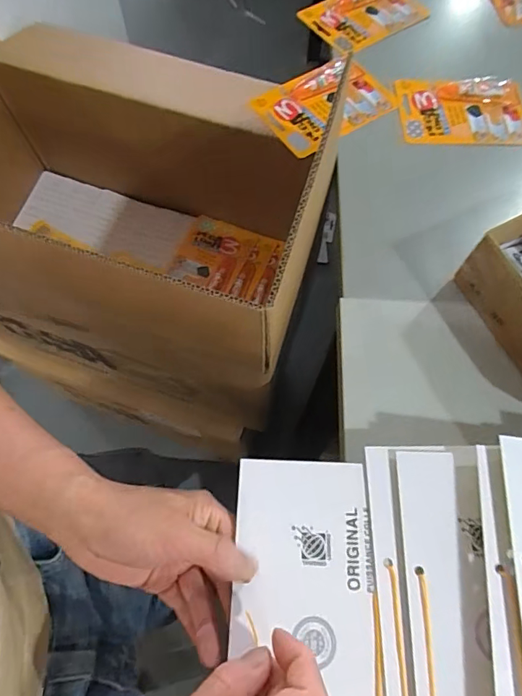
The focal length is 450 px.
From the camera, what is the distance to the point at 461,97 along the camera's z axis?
1.715 ft

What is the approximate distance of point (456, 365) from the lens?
419mm

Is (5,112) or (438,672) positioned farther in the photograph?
(5,112)

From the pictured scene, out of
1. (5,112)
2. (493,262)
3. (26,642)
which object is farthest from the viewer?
(5,112)

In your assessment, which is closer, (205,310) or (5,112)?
(205,310)

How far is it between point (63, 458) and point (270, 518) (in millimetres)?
149

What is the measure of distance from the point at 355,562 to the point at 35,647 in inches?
9.13

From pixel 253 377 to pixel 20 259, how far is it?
0.236 meters

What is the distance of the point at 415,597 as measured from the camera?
0.302 meters

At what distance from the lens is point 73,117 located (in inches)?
23.95

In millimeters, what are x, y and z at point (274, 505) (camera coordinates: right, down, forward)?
(10, 111, 330)

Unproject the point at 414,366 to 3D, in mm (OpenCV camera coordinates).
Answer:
(141, 16, 418)

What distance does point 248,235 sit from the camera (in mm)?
719

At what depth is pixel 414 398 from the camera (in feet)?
1.338

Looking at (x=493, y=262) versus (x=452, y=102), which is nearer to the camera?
(x=493, y=262)

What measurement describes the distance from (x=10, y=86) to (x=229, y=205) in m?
0.327

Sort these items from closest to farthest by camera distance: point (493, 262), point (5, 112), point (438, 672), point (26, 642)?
point (438, 672) → point (26, 642) → point (493, 262) → point (5, 112)

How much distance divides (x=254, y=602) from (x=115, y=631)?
18.0 cm

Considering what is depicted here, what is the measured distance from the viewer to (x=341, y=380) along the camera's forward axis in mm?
410

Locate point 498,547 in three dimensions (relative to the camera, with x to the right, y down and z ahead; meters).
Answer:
(0.154, 0.128, 0.298)

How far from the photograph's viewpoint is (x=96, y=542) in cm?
30.1

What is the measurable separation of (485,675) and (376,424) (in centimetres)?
17.8

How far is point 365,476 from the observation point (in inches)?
13.09
